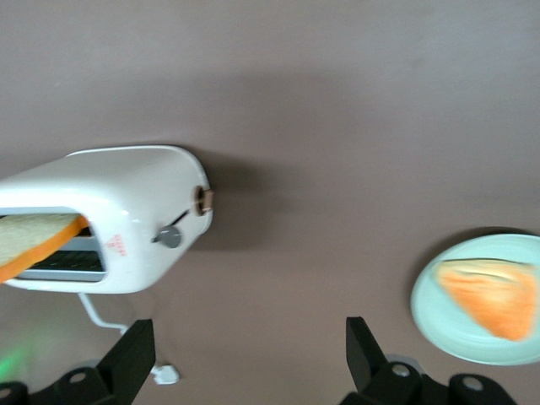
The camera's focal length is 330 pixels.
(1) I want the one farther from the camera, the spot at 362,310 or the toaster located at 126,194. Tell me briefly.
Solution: The spot at 362,310 sits farther back.
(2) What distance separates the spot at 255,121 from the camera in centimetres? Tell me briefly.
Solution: It's 40.4 centimetres away.
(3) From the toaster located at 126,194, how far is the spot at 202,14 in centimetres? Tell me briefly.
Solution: Around 22.4 centimetres, point to point.
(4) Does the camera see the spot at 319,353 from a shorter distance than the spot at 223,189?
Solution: No
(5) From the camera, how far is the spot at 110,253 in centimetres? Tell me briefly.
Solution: That's 32.0 centimetres.
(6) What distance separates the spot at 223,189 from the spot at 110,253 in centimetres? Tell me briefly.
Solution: They're about 17.3 centimetres apart.
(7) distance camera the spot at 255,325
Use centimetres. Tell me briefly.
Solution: Approximately 53.3 centimetres.
